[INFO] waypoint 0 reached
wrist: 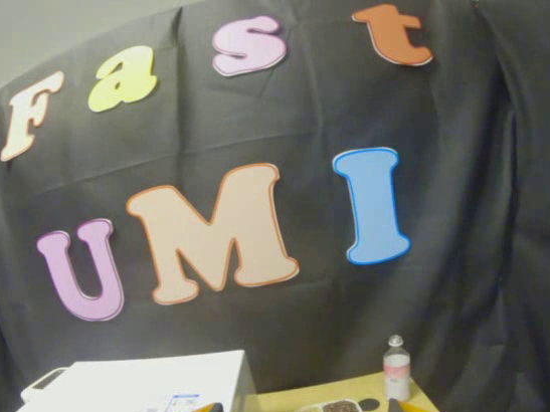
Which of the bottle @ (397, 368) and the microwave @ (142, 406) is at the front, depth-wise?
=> microwave
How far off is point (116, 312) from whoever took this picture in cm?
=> 74.3
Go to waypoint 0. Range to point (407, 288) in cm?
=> 72.4
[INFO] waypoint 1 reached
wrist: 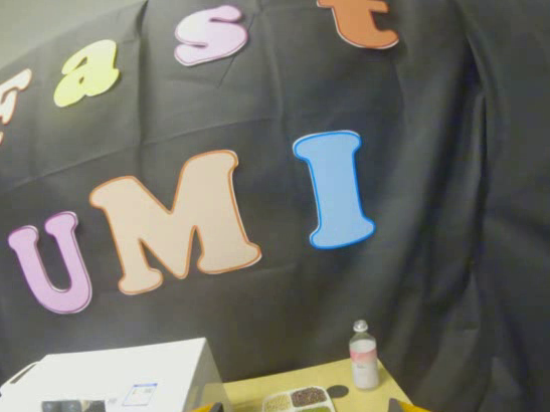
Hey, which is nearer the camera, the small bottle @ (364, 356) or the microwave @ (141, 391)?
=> microwave
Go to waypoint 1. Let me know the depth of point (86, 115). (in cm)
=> 73.2
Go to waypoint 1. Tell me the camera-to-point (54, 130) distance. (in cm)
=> 72.2
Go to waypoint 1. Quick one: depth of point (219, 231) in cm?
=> 73.3
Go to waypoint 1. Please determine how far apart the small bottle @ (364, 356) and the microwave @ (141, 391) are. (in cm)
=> 44.8
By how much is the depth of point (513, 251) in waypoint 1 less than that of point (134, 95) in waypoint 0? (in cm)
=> 15.2
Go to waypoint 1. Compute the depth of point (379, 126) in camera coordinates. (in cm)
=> 75.7
